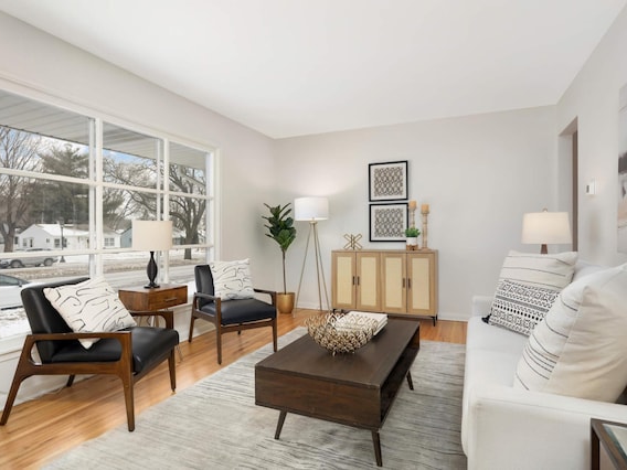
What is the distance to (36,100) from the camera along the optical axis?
2.69 metres

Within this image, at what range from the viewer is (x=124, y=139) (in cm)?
345

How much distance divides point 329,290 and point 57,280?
351 cm

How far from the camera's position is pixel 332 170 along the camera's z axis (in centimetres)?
551

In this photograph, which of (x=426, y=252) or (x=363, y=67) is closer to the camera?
(x=363, y=67)

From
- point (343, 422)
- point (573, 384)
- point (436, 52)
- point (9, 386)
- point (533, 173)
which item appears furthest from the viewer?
point (533, 173)

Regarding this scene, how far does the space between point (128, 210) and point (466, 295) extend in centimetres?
403

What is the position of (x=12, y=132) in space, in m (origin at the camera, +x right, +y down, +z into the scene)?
(-2.12, -0.72, 2.56)

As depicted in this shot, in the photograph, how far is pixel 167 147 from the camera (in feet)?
12.7

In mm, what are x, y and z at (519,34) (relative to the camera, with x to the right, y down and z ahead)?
(1521, -1484, 2830)

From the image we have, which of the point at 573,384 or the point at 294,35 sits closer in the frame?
the point at 573,384

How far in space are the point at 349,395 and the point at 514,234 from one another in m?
3.76

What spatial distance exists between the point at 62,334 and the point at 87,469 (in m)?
0.77

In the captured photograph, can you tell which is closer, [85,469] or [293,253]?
[85,469]

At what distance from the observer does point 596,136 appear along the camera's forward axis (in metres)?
2.95

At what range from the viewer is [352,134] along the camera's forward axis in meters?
5.38

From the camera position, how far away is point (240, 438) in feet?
6.64

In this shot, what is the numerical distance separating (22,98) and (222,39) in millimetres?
1497

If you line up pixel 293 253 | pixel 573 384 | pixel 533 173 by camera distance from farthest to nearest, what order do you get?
pixel 293 253 → pixel 533 173 → pixel 573 384

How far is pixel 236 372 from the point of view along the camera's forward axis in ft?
9.81

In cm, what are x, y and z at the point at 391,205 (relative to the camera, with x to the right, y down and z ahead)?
(106, -40, 515)

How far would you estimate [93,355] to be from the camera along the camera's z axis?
2.18 meters

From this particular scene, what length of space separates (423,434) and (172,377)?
1.69 meters
